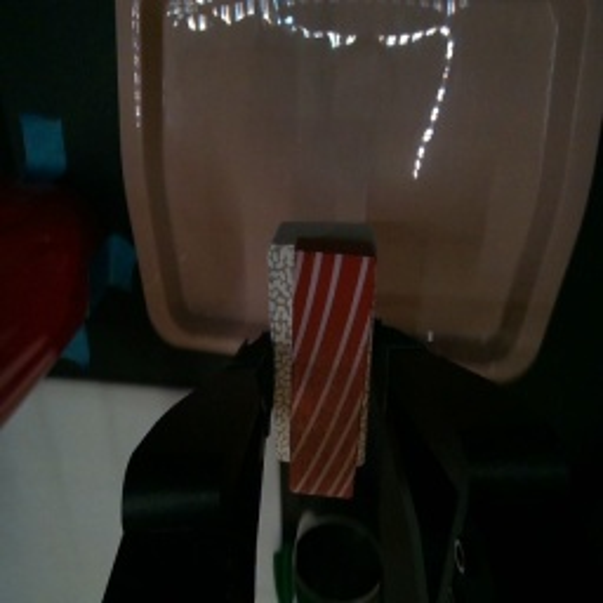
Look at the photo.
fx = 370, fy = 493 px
The depth of the spot at (262,272) is 21.9 cm.
Seen from the camera, the spot at (321,215) lies at a depth of 20.8 cm.
The Euclidean distance from the spot at (262,272) to the spot at (321,215) measures 4.3 cm.
